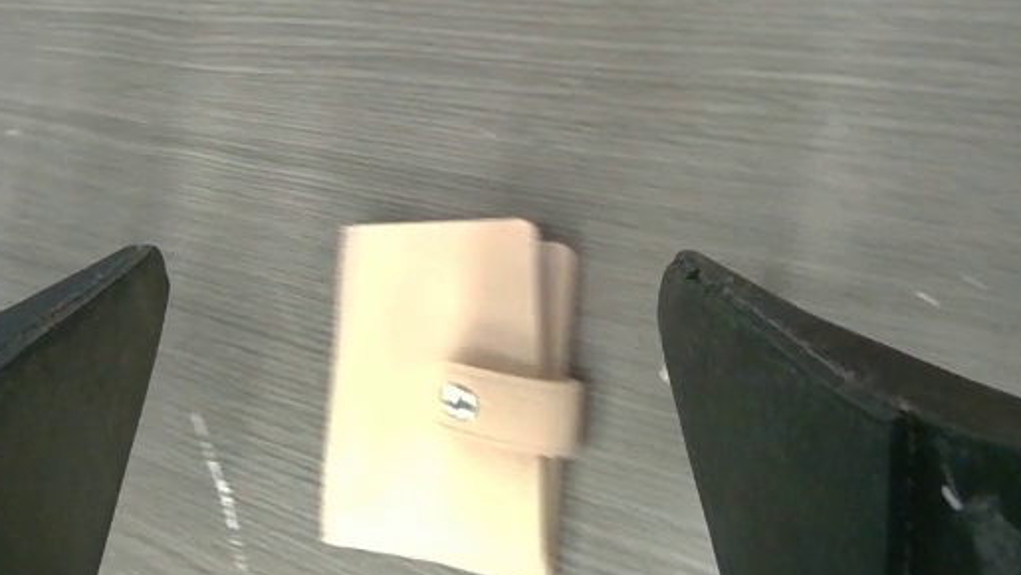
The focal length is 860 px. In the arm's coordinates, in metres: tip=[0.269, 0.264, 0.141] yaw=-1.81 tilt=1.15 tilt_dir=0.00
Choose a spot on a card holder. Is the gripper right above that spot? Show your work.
Card holder: pixel (453, 399)
Spot straight below the gripper: (607, 307)
Error right in the picture ≈ -0.043 m
Error up in the picture ≈ -0.027 m
Picture right, in the arm's axes = (cos(yaw), sin(yaw)) = (cos(-1.81), sin(-1.81)) = (-0.237, -0.972)
Picture up, in the arm's axes = (-sin(yaw), cos(yaw)) = (0.972, -0.237)
Move = error right × picture right + error up × picture up = -0.043 × (-0.237, -0.972) + (-0.027) × (0.972, -0.237) = (-0.016, 0.048) m
Goal = tip + move = (0.269, 0.264) + (-0.016, 0.048) = (0.253, 0.312) m
Distance to move = √((-0.016)² + 0.048²) = 0.051 m
Lined up (within 0.02 m)? 0.051 ≥ 0.02, so no
